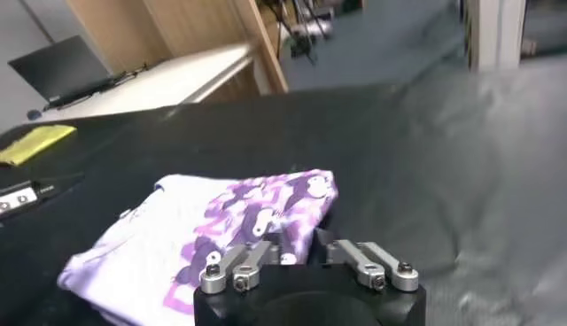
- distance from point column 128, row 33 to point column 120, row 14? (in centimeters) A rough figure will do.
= 11
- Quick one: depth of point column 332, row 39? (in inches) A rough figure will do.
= 148
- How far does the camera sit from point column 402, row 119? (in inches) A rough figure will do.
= 15
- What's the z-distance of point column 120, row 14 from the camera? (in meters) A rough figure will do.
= 1.87
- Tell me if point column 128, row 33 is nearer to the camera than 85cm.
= No
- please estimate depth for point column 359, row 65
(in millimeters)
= 2782
